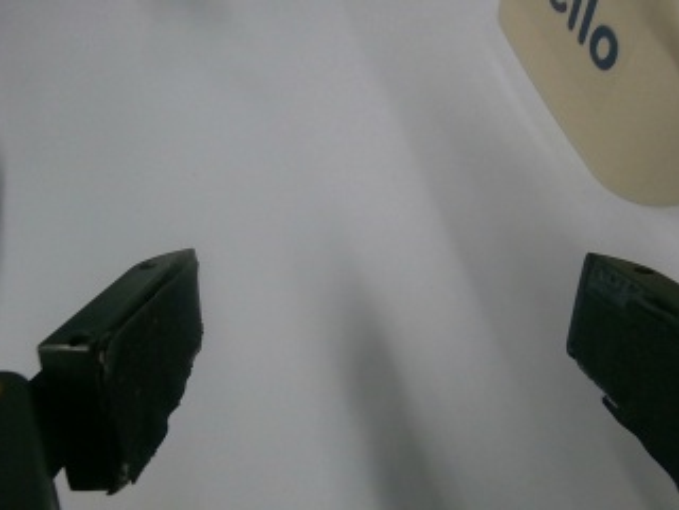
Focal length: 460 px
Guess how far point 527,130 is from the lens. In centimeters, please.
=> 21 centimeters.
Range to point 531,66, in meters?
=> 0.21 meters.
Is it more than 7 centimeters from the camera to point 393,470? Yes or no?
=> Yes.
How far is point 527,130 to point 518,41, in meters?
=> 0.05 meters.
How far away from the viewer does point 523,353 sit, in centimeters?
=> 17 centimeters.
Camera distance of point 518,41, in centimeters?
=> 22 centimeters.
